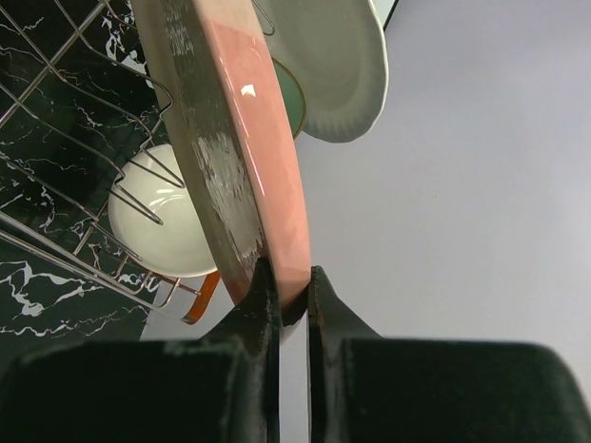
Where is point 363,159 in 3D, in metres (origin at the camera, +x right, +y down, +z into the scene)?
(0.083, -0.077, 0.459)

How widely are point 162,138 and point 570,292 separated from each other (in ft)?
1.492

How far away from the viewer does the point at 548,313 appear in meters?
0.389

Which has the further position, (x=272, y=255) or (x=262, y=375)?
(x=272, y=255)

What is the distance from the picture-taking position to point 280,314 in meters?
0.105

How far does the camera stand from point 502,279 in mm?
404

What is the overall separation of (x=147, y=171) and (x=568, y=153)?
44.6 centimetres

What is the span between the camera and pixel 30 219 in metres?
0.272

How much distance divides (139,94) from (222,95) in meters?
0.292

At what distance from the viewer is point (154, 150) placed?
0.328m

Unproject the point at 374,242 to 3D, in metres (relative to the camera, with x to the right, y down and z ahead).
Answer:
(0.093, 0.025, 0.439)

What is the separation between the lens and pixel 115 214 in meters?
0.314

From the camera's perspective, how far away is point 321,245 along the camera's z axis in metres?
0.451

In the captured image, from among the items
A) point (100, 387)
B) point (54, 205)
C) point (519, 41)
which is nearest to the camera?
point (100, 387)

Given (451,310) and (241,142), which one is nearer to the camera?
(241,142)

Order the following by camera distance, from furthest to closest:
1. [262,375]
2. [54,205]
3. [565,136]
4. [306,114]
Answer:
1. [565,136]
2. [306,114]
3. [54,205]
4. [262,375]

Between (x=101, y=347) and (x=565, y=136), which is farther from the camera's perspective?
(x=565, y=136)

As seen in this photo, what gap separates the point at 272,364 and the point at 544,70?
0.504 m

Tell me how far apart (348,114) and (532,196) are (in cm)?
25.8

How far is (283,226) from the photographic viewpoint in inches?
3.93

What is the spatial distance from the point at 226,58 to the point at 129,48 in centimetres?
28.1

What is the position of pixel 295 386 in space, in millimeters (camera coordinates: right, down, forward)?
(0, 192, 430)

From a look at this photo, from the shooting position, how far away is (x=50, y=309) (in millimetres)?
318
